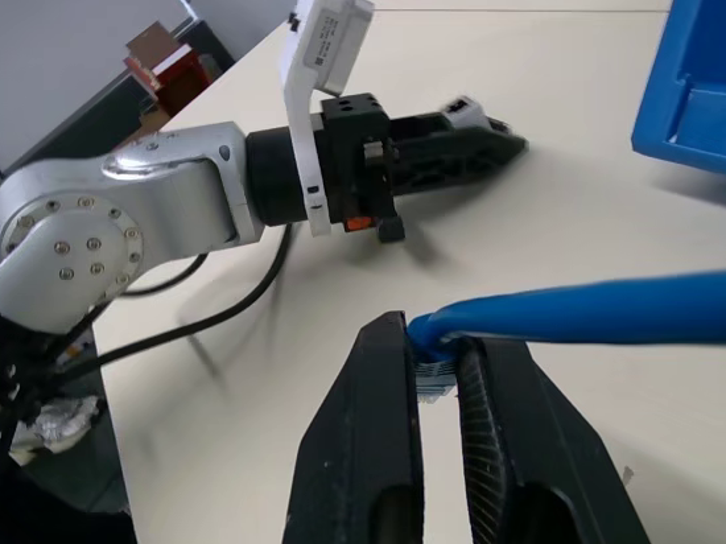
The spot at pixel (149, 169) closer than the spot at pixel (477, 357)? Write 1 for yes and 0 for no.
Answer:
0
The spot at pixel (36, 205) closer than the spot at pixel (522, 161)? Write 1 for yes and 0 for no.
Answer:
1
The spot at pixel (441, 254) closer than the spot at pixel (318, 83)? Write 1 for yes and 0 for no.
Answer:
0
What distance separates the spot at pixel (500, 456) from the camera? Give it in millimetres. Leave out the unit.
Answer:
62
